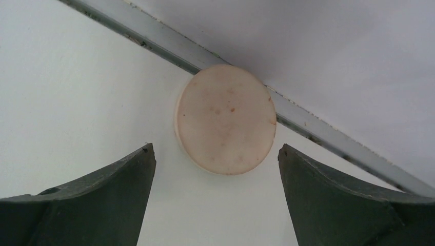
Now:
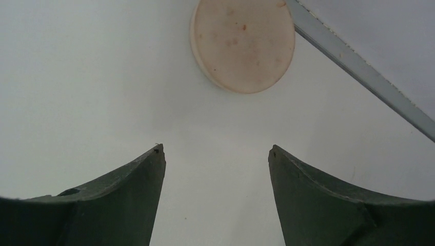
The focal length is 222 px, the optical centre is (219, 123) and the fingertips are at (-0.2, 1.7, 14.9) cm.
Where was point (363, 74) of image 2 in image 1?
[332, 140]
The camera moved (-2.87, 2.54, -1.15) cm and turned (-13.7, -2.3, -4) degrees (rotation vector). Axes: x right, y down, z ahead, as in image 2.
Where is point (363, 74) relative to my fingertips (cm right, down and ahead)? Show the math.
In image 1: (332, 140)
Lens distortion: small
With the camera's turn undone = (332, 140) rotated by (13.7, 2.3, 4) degrees = (345, 95)
Disparity in y = 95 - 74 = 21 px
Pixels from centre = 95 - 123 = -28 px
Depth = (focal length * move down - pixels from centre * move ahead) / disparity = (222 * 2.54 - (-28) * (-1.15)) / 21 = (563.88 - 32.2) / 21 = 531.68 / 21 = 25.3 cm
Right of the camera: about 16.6 cm
Down from the camera: about -5.6 cm
Offset = (right, down, depth) - fingertips = (16.6, -5.6, 25.3) - (-0.2, 1.7, 14.9) = (16.8, -7.3, 10.4) cm
If I closed now, would that point be between the fingertips? no
